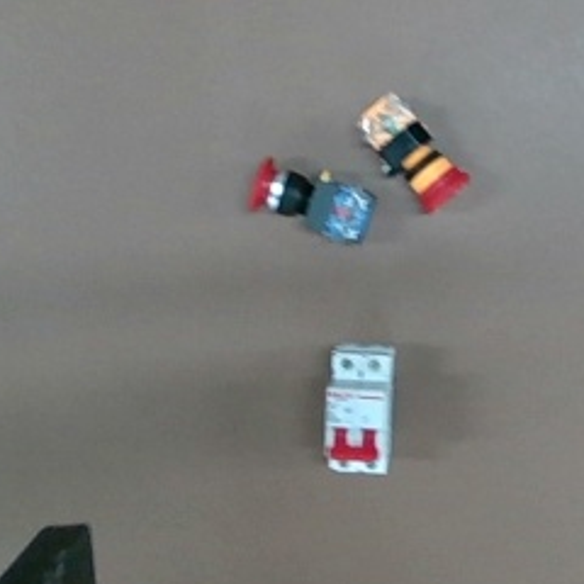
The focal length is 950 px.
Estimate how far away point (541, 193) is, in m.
0.628
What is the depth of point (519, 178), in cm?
62.7
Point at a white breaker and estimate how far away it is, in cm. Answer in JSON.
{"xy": [356, 412], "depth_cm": 57.5}
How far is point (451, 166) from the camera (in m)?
0.601
